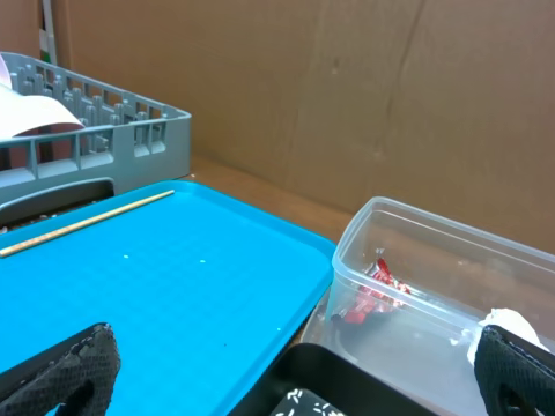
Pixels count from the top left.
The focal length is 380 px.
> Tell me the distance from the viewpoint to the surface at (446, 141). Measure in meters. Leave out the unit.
0.541
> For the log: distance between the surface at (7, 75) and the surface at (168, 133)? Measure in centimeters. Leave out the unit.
23.5
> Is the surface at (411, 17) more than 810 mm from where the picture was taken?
no
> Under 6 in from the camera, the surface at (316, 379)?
no
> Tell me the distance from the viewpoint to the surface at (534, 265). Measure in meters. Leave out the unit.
0.389
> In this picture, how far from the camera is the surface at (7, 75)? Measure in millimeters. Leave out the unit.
553
